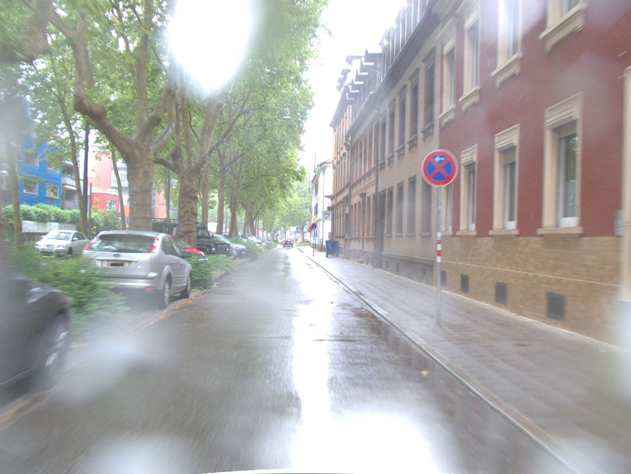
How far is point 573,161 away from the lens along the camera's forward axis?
10.9 meters

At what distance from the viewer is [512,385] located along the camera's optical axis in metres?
6.56

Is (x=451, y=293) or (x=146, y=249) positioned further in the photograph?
(x=451, y=293)

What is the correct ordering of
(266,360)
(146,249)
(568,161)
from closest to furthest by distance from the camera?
(266,360) → (568,161) → (146,249)

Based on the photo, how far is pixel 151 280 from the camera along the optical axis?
12143 millimetres

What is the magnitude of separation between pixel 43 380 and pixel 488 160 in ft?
36.2

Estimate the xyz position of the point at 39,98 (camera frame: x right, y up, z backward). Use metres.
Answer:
(-15.67, 7.48, -35.68)

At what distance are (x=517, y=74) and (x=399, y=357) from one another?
7180mm

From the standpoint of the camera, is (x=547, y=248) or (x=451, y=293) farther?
(x=451, y=293)

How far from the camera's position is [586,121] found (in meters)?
9.71

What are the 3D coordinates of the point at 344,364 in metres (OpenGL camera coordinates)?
(0.34, -1.44, -7.56)

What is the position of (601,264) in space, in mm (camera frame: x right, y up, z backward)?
(4065, -369, -9176)

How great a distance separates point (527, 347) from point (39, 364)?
234 inches

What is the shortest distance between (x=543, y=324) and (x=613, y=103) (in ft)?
10.7

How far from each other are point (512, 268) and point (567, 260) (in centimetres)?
232

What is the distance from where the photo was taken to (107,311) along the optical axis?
8.71 m

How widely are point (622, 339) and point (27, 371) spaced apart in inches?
283

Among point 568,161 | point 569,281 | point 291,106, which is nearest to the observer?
point 569,281

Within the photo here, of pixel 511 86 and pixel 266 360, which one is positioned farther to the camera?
pixel 511 86

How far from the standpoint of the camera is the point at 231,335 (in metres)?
9.36

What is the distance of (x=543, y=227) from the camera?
1106 centimetres

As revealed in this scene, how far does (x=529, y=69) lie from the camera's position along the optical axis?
12072mm

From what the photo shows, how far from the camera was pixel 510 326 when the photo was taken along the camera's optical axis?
10.2 meters
